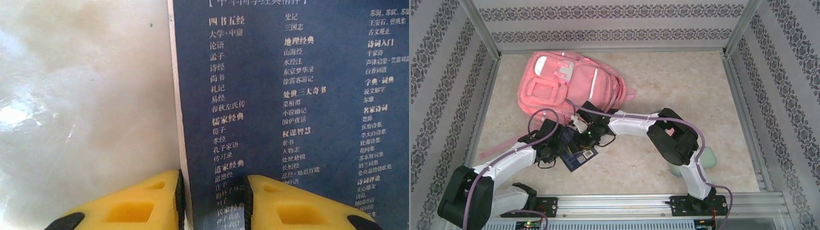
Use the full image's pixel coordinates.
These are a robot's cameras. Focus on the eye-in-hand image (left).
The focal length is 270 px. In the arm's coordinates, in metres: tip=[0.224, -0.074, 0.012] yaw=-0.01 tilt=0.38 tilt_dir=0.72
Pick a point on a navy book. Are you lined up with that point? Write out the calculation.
Navy book: at (305, 94)
Spot straight below the gripper: (215, 187)
Offset right in the picture ≈ 0.033 m
Offset up in the picture ≈ 0.032 m
Picture right, in the arm's axes = (cos(yaw), sin(yaw)) = (cos(-0.01), sin(-0.01)) = (1.000, -0.010)
Picture up, in the arm's axes = (-sin(yaw), cos(yaw)) = (0.010, 1.000)
Move = offset right × picture right + offset up × picture up = 0.033 × (1.000, -0.010) + 0.032 × (0.010, 1.000) = (0.033, 0.032) m
Target = tip + move = (0.224, -0.074) + (0.033, 0.032) = (0.257, -0.042) m
Length of the move = √(0.033² + 0.032²) = 0.046 m
Lined up (within 0.02 m)? 0.046 ≥ 0.02, so no
